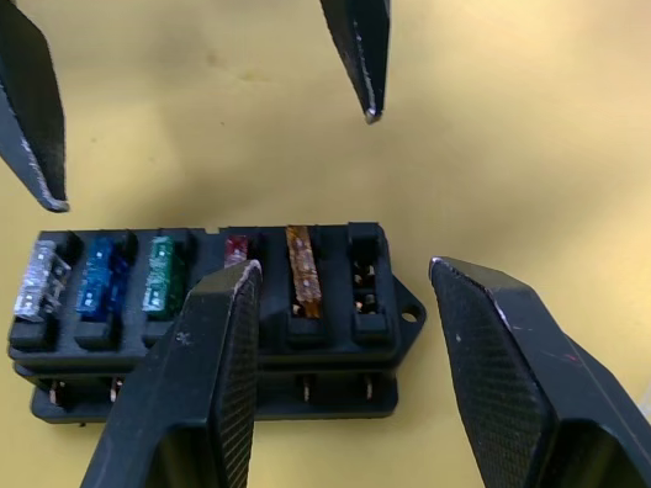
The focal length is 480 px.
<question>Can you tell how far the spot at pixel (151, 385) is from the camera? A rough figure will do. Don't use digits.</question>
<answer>six centimetres</answer>
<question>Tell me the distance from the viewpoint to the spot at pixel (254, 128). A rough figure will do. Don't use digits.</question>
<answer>seventeen centimetres</answer>
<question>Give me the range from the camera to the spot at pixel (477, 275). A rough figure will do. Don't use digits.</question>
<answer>nine centimetres</answer>
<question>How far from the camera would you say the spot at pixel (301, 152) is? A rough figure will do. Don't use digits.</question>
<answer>seventeen centimetres</answer>
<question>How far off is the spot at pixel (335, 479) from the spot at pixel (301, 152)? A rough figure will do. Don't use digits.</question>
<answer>ten centimetres</answer>
